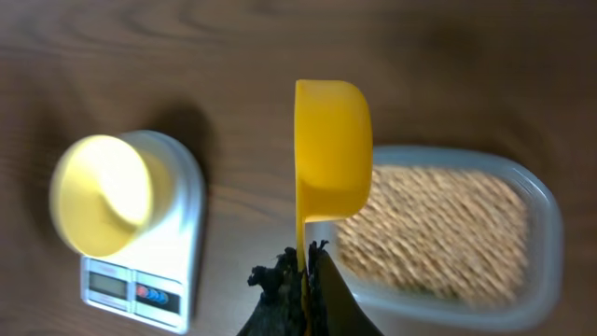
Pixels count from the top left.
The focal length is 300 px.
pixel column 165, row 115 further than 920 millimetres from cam nope
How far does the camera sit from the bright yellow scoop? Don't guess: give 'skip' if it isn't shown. 99 millimetres
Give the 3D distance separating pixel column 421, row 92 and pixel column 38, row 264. 541 millimetres
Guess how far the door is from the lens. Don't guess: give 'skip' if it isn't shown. skip
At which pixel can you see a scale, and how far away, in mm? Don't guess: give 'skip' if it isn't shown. column 177, row 261, 333 millimetres
